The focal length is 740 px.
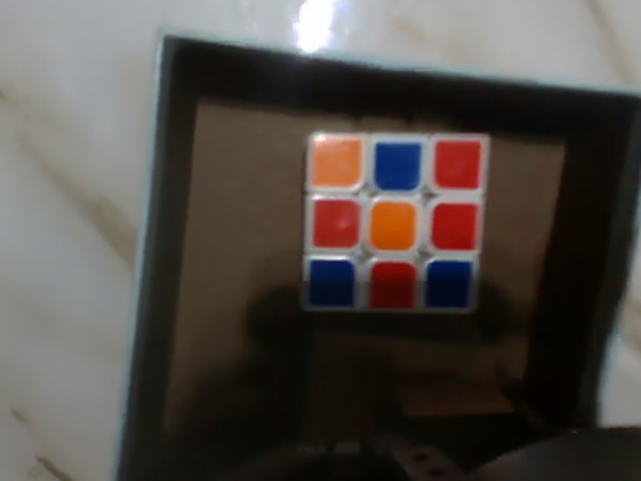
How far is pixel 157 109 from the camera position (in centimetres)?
21.4

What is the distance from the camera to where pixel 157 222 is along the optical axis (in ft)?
0.78

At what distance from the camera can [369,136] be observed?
228 mm

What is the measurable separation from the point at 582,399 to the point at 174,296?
0.497 feet

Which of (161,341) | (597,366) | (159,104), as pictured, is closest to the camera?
(159,104)

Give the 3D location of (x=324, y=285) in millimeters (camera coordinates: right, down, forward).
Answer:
(1, 14, 233)

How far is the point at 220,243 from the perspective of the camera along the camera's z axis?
0.29 metres

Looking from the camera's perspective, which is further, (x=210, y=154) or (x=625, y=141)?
(x=210, y=154)

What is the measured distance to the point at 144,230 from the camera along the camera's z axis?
219 millimetres

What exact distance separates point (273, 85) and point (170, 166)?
0.05 metres

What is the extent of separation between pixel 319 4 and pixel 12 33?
0.369 feet

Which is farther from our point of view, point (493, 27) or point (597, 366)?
point (493, 27)

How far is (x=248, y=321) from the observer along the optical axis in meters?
0.29

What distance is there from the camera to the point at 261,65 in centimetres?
23.8

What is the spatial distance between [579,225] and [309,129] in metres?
0.10

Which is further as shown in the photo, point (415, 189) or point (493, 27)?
point (493, 27)

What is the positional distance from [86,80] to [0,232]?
0.218ft

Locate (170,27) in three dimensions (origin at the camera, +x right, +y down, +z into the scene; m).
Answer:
(-0.055, -0.078, 0.279)

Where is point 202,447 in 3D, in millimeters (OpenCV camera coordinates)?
(-47, 83, 299)

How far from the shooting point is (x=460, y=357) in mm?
239

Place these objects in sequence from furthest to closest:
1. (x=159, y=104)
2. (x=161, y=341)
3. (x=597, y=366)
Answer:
(x=161, y=341) > (x=597, y=366) > (x=159, y=104)

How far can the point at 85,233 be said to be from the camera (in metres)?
0.29

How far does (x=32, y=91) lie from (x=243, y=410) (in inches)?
5.72
